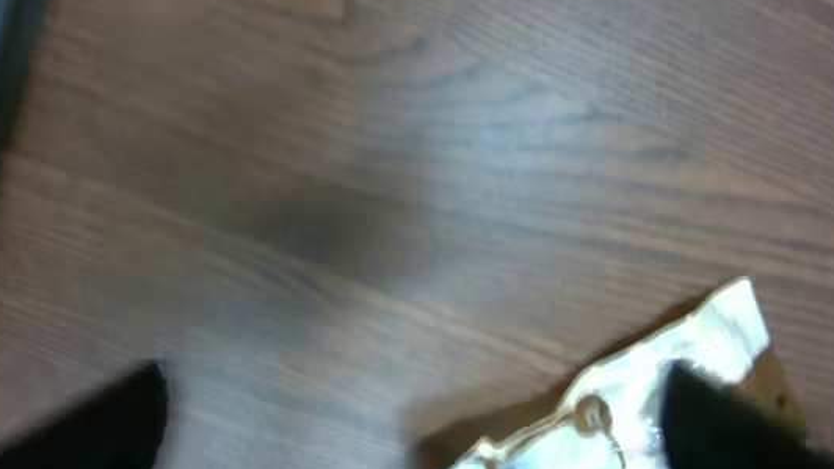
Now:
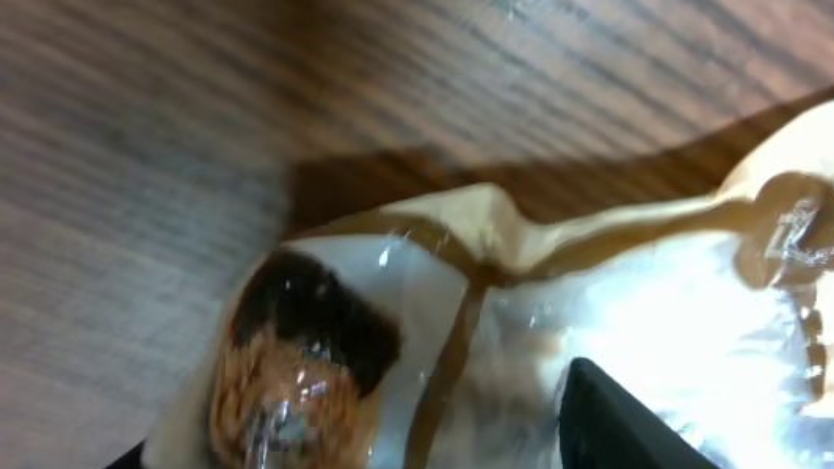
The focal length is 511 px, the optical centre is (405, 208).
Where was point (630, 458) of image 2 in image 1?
on the gripper
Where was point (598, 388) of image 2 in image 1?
on the gripper
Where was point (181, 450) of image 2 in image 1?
on the gripper
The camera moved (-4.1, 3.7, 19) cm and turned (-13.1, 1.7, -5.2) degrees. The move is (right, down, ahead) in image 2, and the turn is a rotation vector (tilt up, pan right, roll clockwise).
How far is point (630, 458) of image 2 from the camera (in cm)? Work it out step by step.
In image 1: it moves with the camera, so can't triangulate
Depth by eye ≈ 6.8 cm
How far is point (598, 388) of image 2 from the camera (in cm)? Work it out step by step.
In image 1: it moves with the camera, so can't triangulate
Depth by eye ≈ 8.1 cm
